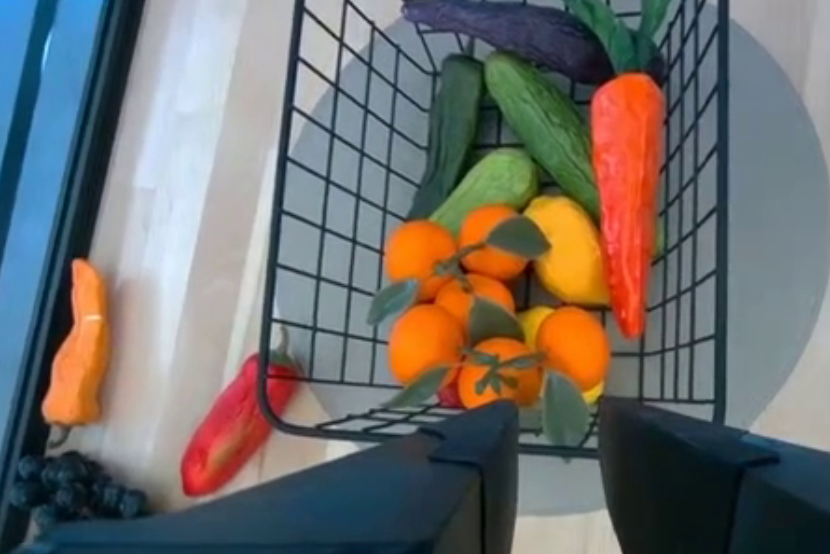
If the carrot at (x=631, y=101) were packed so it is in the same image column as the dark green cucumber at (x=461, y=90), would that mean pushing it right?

No

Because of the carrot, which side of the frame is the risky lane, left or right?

Right

